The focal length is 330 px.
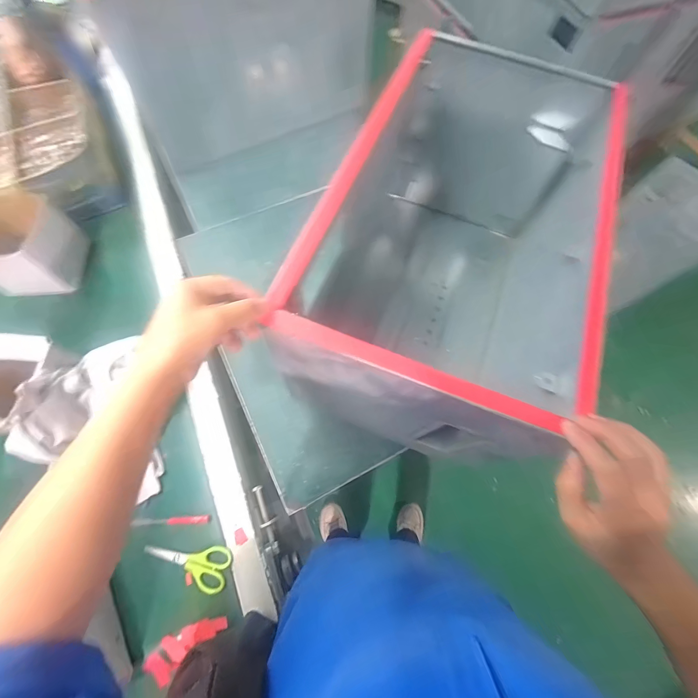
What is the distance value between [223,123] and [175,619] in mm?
999

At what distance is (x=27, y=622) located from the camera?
0.582ft

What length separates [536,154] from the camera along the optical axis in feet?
1.83

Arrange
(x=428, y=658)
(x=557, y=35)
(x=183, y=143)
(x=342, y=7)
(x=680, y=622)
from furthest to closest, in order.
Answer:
(x=557, y=35), (x=183, y=143), (x=342, y=7), (x=680, y=622), (x=428, y=658)

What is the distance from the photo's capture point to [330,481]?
535 mm

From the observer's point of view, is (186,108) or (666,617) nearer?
(666,617)

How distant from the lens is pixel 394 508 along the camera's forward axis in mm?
1170

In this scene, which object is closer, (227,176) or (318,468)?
(318,468)

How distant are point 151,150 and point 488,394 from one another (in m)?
0.94

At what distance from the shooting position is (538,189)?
1.929ft

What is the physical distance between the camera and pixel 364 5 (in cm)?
71.8

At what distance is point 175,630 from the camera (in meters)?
0.45

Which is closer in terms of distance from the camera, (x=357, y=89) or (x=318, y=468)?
(x=318, y=468)

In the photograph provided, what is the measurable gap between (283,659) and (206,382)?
40.3cm

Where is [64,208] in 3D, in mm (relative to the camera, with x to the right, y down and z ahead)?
(-556, -275, 642)

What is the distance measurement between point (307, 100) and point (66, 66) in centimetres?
55.6

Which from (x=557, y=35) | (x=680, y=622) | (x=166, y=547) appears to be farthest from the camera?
(x=557, y=35)

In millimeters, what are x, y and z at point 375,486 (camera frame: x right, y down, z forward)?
(97, 497, 1188)

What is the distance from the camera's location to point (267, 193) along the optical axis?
0.93 metres

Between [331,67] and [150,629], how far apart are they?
1.13 meters

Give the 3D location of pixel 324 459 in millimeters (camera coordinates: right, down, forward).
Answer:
(-41, 181, 538)

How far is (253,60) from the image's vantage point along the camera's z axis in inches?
29.28

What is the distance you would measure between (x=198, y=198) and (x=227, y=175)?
0.322 feet
